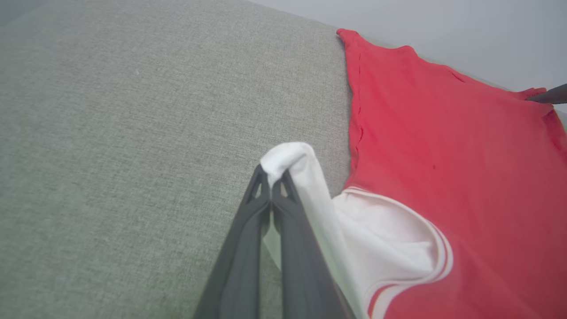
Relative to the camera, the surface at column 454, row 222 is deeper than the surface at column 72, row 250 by 0.054 metres.
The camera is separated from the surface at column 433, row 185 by 0.183 metres.
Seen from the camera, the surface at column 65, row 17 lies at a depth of 0.229 metres.
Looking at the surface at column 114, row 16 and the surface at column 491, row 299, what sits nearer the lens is the surface at column 491, row 299.
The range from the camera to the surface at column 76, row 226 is 0.120 metres.
